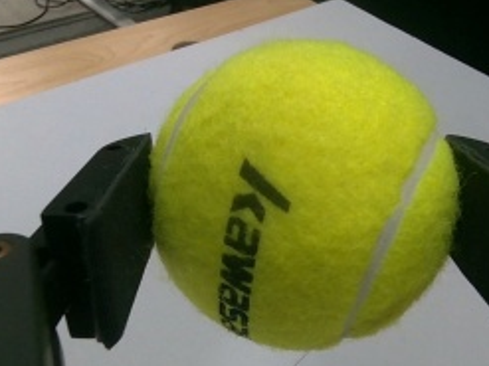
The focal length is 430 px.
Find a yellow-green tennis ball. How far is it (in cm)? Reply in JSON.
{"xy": [305, 181], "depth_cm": 7.6}
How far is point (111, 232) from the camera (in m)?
0.080
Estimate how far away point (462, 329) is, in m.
0.267
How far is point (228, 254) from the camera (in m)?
0.085
